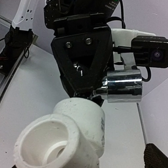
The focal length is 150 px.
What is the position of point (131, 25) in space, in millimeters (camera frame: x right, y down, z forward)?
(215, -267, 636)

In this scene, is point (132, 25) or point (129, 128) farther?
point (129, 128)

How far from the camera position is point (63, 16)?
0.828ft

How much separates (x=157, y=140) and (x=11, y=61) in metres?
0.800

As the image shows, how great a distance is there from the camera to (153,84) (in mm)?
899

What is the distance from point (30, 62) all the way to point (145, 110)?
0.724 m

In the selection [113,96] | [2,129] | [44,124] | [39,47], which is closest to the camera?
[44,124]

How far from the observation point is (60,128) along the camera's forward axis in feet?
0.226

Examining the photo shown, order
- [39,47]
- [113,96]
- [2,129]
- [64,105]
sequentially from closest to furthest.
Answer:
[64,105]
[113,96]
[2,129]
[39,47]

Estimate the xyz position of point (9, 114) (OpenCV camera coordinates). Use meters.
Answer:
(-0.235, 0.096, 0.439)

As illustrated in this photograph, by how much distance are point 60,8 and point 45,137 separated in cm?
24.6

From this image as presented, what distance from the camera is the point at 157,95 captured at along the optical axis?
0.872 meters

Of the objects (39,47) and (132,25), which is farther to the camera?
(39,47)

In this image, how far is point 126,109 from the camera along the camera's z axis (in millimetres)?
823

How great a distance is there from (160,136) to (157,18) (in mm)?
602

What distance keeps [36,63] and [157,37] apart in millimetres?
561

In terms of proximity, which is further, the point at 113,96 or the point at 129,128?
the point at 129,128

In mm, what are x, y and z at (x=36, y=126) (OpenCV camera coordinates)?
(-22, 20, 67)

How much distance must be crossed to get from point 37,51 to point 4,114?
0.358m

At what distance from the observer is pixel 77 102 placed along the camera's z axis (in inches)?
3.68

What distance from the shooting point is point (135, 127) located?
2.525ft

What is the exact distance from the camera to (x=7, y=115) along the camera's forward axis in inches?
16.98

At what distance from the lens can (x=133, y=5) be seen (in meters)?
0.568
